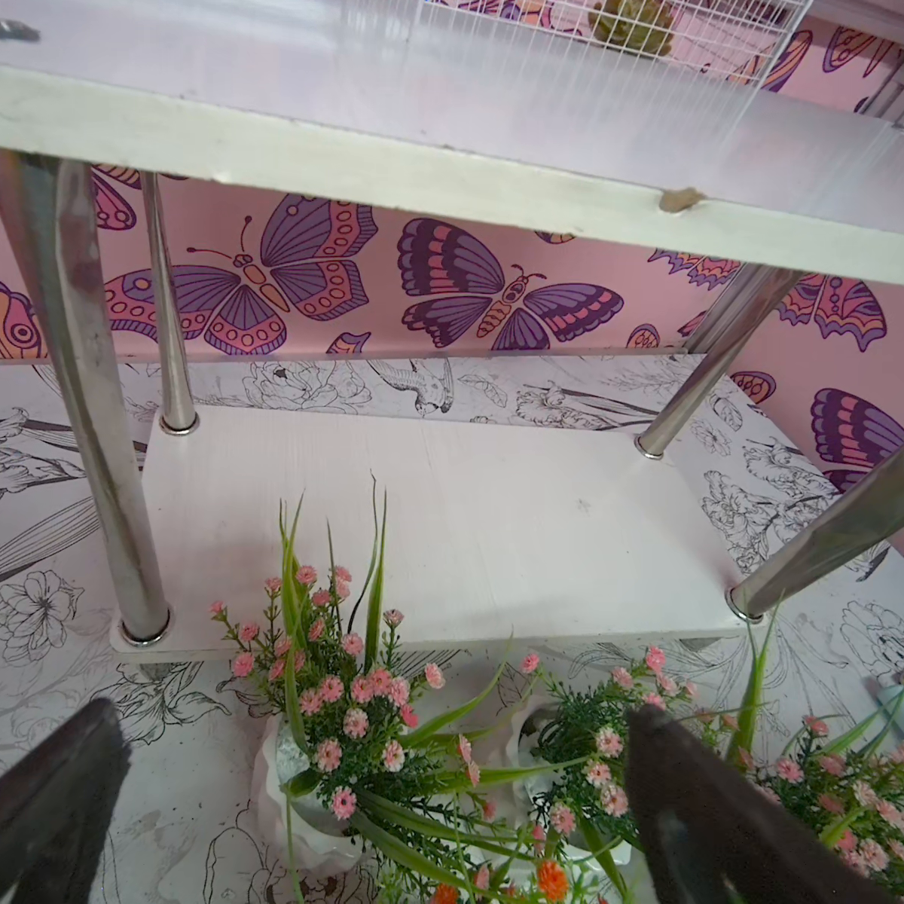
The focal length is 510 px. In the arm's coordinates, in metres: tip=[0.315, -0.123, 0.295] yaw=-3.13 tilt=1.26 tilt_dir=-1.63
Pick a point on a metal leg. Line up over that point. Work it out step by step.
Metal leg: pixel (41, 186)
Spot straight below the gripper: (273, 901)
Error right in the image ~ -0.092 m
Error up in the image ~ 0.099 m
Image right, in the arm's axes = (cos(yaw), sin(yaw)) = (cos(-3.13), sin(-3.13)) = (-1.000, -0.012)
Image up, in the arm's axes = (-sin(yaw), cos(yaw)) = (0.012, -1.000)
Move = error right * image right + error up * image up = -0.092 * (-1.000, -0.012) + 0.099 * (0.012, -1.000) = (0.093, -0.098) m
New position = tip + move = (0.315, -0.123) + (0.093, -0.098) = (0.408, -0.221) m
Length of the move = sqrt(0.093**2 + (-0.098)**2) = 0.135 m
Already lined up (within 0.02 m)? 0.135 >= 0.02, so no
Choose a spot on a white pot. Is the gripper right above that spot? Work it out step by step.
White pot: pixel (327, 855)
Spot straight below the gripper: (273, 901)
Error right in the image ~ 0.020 m
Error up in the image ~ 0.012 m
Image right, in the arm's axes = (cos(yaw), sin(yaw)) = (cos(-3.13), sin(-3.13)) = (-1.000, -0.012)
Image up, in the arm's axes = (-sin(yaw), cos(yaw)) = (0.012, -1.000)
Move = error right * image right + error up * image up = 0.020 * (-1.000, -0.012) + 0.012 * (0.012, -1.000) = (-0.020, -0.012) m
New position = tip + move = (0.315, -0.123) + (-0.020, -0.012) = (0.295, -0.135) m
Length of the move = sqrt((-0.020)**2 + (-0.012)**2) = 0.023 m
Lined up (within 0.02 m)? 0.023 >= 0.02, so no
